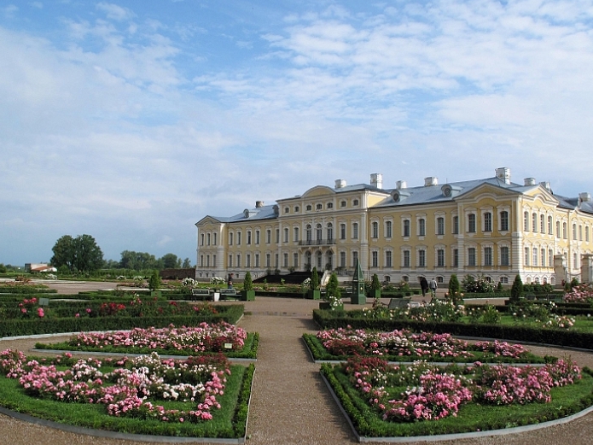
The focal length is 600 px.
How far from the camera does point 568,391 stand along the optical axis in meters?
8.23

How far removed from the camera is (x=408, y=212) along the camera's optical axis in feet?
155

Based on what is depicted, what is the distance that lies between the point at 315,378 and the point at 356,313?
6.81 metres

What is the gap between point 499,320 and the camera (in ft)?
49.6

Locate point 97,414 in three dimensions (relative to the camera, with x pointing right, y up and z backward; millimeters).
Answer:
(-2211, -2135, -6625)

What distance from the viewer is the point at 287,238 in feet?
185

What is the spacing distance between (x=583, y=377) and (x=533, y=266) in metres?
34.0

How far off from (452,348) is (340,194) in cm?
4061

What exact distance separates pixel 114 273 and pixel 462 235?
31288 mm

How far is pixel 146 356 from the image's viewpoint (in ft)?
30.3

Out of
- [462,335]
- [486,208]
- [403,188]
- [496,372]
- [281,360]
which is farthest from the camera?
[403,188]

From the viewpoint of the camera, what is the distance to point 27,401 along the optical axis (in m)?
7.10

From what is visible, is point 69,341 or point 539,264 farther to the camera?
point 539,264

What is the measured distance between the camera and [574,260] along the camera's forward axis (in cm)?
4653

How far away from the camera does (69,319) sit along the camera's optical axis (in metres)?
13.2

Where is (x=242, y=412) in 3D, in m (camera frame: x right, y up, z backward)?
(-0.61, -2.15, -6.80)

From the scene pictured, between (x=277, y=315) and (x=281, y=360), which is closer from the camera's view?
(x=281, y=360)

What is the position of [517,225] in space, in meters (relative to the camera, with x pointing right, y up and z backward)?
(14.51, -0.17, -39.72)

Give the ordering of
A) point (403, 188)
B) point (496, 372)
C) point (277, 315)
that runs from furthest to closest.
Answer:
point (403, 188) > point (277, 315) > point (496, 372)

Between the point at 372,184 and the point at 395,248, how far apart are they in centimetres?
715

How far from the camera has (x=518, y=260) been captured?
130 ft

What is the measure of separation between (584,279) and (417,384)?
3187cm

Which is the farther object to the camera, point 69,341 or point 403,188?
point 403,188
